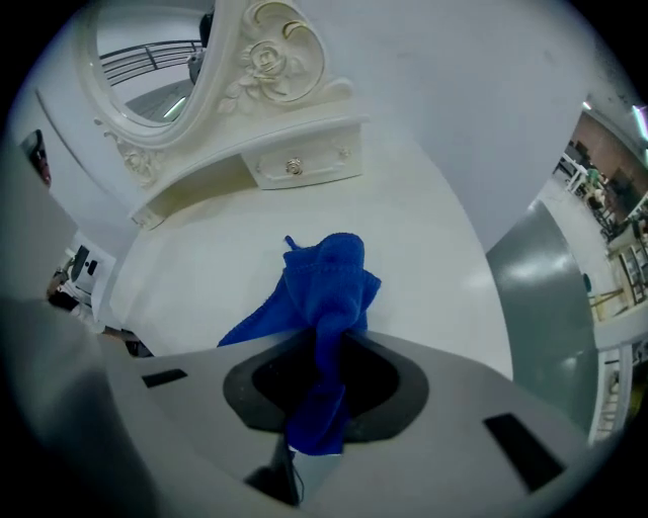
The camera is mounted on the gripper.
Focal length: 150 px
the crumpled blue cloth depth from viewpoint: 4 inches
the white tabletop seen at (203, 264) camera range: 8 inches
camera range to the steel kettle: No steel kettle in view
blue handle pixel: No blue handle in this image
